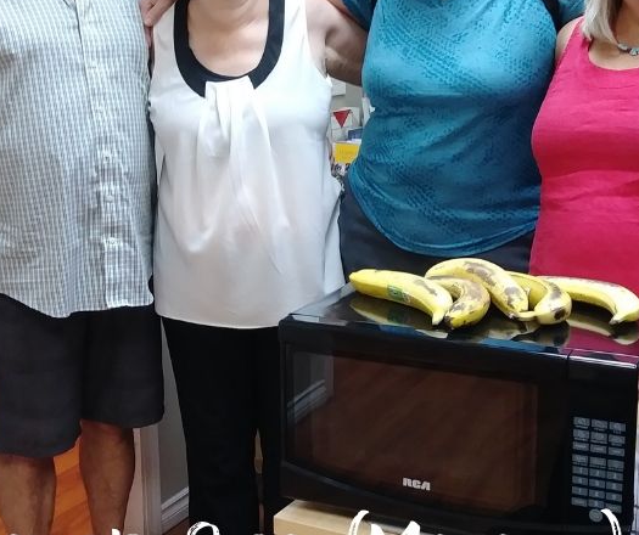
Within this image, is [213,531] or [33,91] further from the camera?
[213,531]

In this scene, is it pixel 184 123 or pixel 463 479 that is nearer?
pixel 463 479

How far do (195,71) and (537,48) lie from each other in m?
0.62

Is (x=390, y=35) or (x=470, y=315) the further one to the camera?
(x=390, y=35)

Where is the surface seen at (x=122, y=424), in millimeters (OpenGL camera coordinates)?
(-405, -324, -2073)

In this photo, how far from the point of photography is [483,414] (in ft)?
3.55

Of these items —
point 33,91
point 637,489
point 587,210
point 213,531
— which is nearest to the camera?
point 637,489

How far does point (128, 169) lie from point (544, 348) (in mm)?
1054

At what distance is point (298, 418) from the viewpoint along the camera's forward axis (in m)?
1.21

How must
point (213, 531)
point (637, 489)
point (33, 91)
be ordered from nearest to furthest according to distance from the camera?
1. point (637, 489)
2. point (33, 91)
3. point (213, 531)

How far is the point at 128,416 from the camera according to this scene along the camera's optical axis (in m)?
2.07

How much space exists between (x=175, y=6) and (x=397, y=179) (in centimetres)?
56

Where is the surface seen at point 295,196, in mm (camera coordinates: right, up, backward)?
(-44, 131, -1805)

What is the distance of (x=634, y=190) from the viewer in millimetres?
1431

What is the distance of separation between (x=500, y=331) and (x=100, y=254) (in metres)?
1.00

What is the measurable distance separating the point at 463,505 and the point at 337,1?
1.20m

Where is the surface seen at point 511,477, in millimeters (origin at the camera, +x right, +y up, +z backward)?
(212, -231, -1082)

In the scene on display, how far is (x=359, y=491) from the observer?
1172 mm

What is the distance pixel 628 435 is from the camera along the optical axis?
1.00 m

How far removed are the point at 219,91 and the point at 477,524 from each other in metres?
0.97

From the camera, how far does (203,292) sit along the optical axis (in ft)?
6.11

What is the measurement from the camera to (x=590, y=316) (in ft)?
3.73

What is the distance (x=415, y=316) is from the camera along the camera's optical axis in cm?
116
